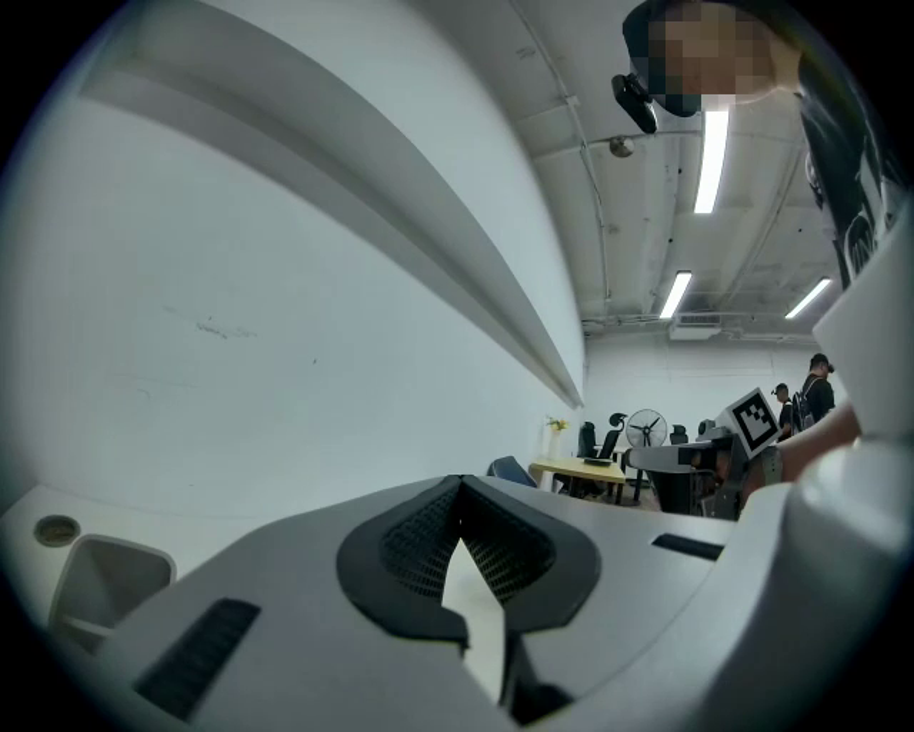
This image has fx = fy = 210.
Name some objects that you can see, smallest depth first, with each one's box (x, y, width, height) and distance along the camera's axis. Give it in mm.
1. black office chair: [487, 456, 50, 32]; 1005 mm
2. yellow table: [530, 458, 96, 30]; 1376 mm
3. black office chair: [598, 413, 29, 46]; 2017 mm
4. white fan: [626, 409, 42, 38]; 3389 mm
5. black office chair: [577, 422, 19, 36]; 3891 mm

